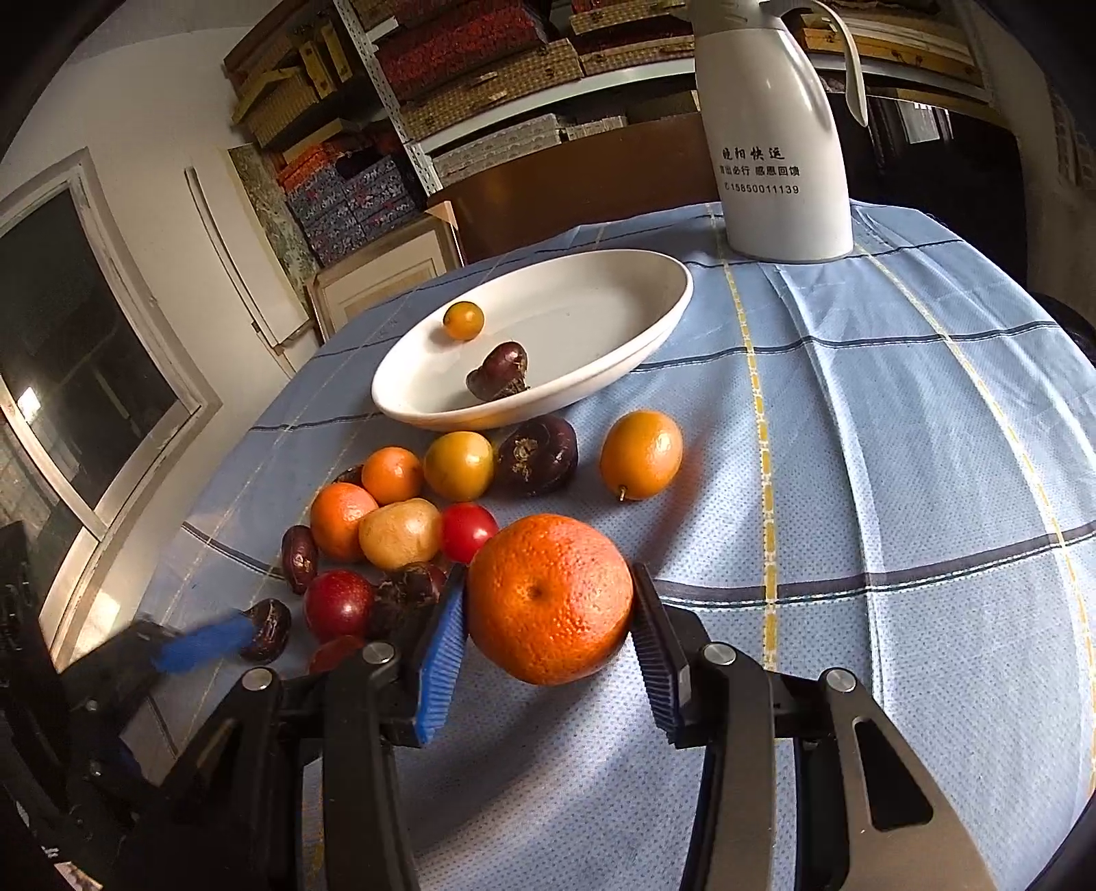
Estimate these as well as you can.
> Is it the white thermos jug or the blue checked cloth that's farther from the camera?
white thermos jug
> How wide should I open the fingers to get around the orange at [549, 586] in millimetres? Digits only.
42
